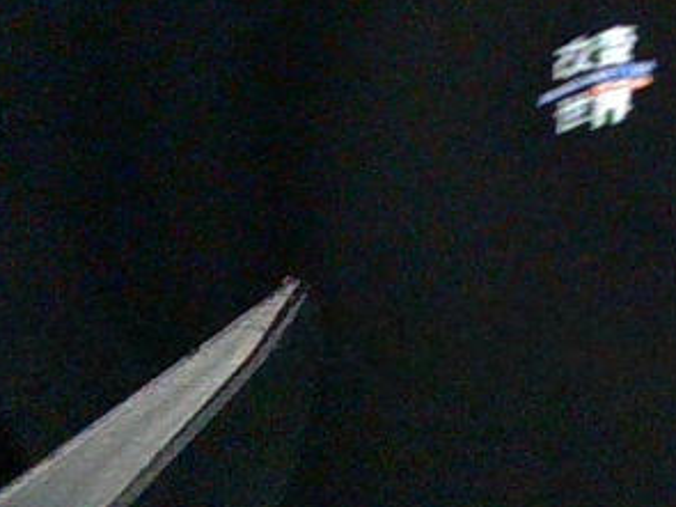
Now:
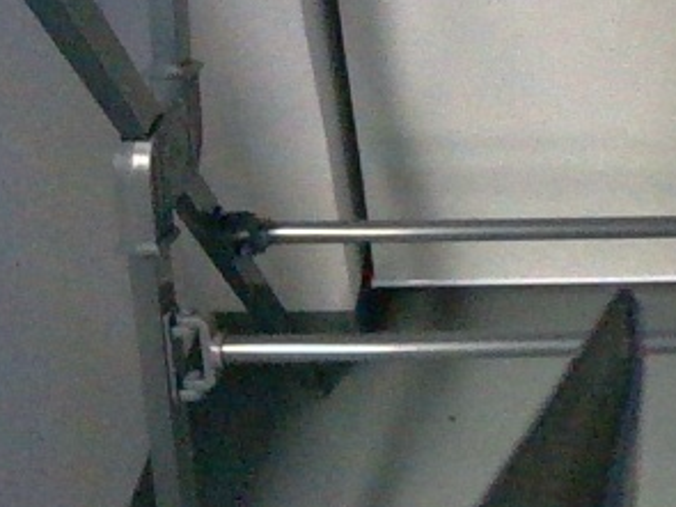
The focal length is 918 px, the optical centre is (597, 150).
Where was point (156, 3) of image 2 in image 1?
out of view
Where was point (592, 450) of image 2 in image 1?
on the gripper
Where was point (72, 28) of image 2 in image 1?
out of view
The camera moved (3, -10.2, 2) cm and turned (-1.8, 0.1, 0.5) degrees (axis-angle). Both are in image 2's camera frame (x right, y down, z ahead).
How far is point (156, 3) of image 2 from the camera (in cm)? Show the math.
Match in image 1: out of view, so can't triangulate
Depth: about 86.3 cm
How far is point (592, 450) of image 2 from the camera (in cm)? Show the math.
Match in image 1: it moves with the camera, so can't triangulate
Depth: about 7.3 cm
